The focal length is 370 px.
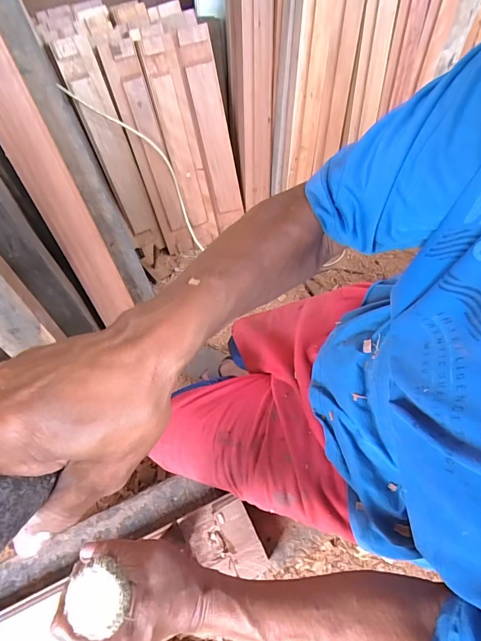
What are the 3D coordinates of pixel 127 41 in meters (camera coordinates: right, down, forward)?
(-0.302, -0.744, 0.997)

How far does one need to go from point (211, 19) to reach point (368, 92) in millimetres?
591

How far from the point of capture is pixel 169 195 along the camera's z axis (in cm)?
129.8

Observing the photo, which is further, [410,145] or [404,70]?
[404,70]

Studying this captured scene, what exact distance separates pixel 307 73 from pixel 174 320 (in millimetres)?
1345

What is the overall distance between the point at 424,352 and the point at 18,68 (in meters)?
0.926

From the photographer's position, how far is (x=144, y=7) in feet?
3.362

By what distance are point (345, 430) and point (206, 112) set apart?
1107 millimetres

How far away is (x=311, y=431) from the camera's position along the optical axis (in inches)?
18.67

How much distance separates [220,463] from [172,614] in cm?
20.4

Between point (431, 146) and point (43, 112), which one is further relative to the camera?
point (43, 112)

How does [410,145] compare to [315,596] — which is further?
[315,596]

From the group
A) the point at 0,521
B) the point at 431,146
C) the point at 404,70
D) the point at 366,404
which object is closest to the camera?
the point at 0,521

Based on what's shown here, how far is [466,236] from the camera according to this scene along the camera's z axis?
27.1cm

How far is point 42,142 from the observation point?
82.7cm

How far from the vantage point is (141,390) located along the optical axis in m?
0.200

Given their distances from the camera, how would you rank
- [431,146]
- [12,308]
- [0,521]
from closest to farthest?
[0,521]
[431,146]
[12,308]

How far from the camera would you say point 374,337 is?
1.525 ft

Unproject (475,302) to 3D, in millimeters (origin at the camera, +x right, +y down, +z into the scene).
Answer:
(176, -14, 280)

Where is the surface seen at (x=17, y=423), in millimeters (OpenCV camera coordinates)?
(-100, 46, 167)

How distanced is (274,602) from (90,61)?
121.2cm

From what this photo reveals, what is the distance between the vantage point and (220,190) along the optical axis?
4.521 ft

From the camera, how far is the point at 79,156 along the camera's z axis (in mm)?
914
